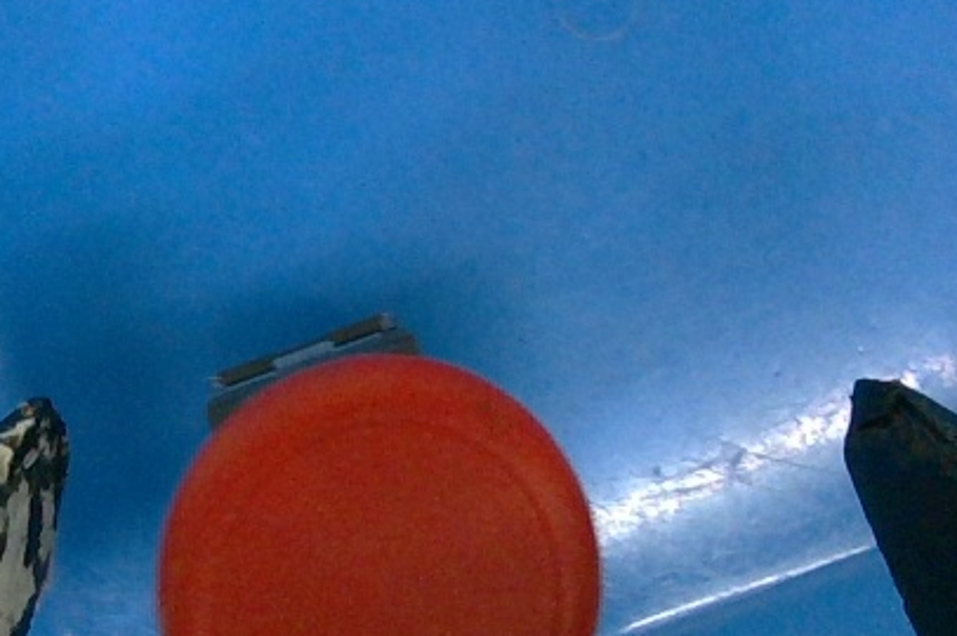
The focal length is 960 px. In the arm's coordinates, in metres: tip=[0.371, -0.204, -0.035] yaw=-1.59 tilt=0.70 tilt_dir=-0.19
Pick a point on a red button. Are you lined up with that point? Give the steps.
Red button: pixel (380, 557)
Spot straight below the gripper: (473, 435)
Error right in the image ≈ -0.012 m
Error up in the image ≈ -0.008 m
Image right, in the arm's axes = (cos(yaw), sin(yaw)) = (cos(-1.59), sin(-1.59)) = (-0.019, -1.000)
Image up, in the arm's axes = (-sin(yaw), cos(yaw)) = (1.000, -0.019)
Move = error right × image right + error up × image up = -0.012 × (-0.019, -1.000) + (-0.008) × (1.000, -0.019) = (-0.008, 0.012) m
Goal = tip + move = (0.371, -0.204) + (-0.008, 0.012) = (0.363, -0.192) m
Length of the move = √((-0.008)² + 0.012²) = 0.014 m
Lined up (within 0.02 m)? 0.014 < 0.02, so yes
